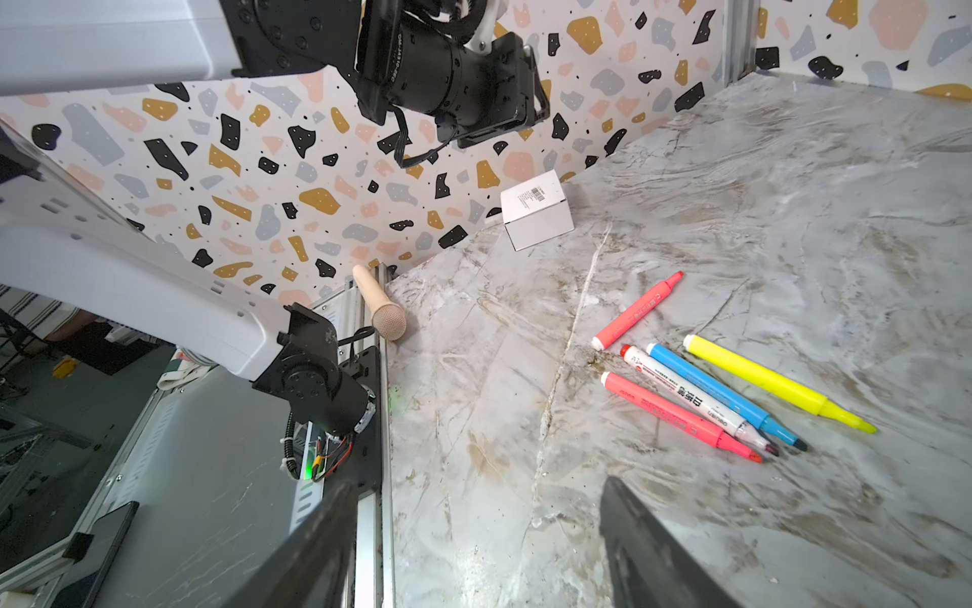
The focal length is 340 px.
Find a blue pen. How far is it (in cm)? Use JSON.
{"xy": [726, 394], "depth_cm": 26.8}
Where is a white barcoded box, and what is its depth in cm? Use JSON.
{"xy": [536, 215], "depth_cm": 47.8}
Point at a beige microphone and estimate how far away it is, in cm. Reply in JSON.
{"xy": [380, 311], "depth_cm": 48.4}
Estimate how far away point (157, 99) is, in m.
0.463
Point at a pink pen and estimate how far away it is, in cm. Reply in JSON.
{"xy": [638, 311], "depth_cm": 35.3}
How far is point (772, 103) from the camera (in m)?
0.487
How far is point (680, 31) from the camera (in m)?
0.559
